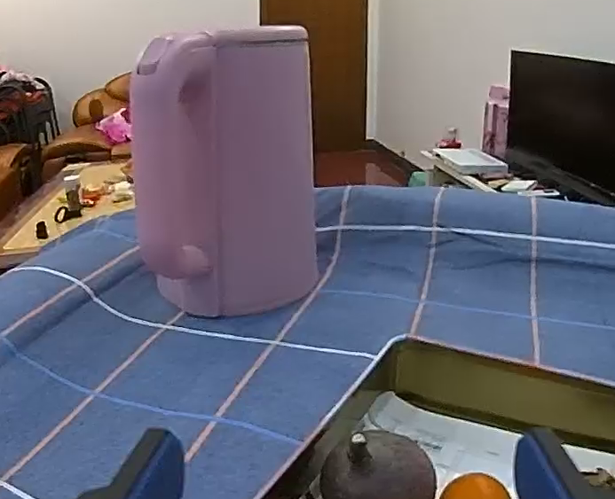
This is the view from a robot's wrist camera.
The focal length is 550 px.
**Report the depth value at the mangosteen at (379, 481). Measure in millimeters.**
The mangosteen at (379, 481) sits about 195 mm away.

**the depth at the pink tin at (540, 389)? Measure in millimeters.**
258 mm or so.

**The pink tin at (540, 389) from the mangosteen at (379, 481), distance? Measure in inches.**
My estimate is 4.5 in.

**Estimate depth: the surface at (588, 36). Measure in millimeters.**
Estimated at 1745 mm.

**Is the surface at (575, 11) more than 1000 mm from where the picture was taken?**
yes

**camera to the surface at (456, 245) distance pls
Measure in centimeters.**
Its depth is about 46.2 cm.

